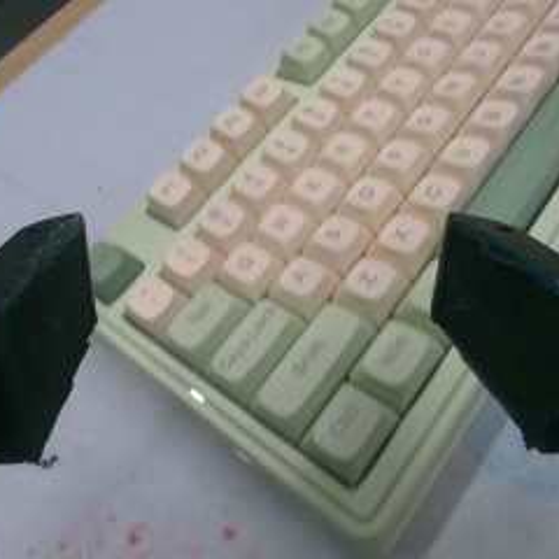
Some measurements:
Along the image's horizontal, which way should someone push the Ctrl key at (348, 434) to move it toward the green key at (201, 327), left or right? Left
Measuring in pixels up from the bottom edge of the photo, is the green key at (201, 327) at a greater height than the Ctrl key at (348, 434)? Yes
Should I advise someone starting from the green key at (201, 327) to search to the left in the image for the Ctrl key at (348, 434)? No
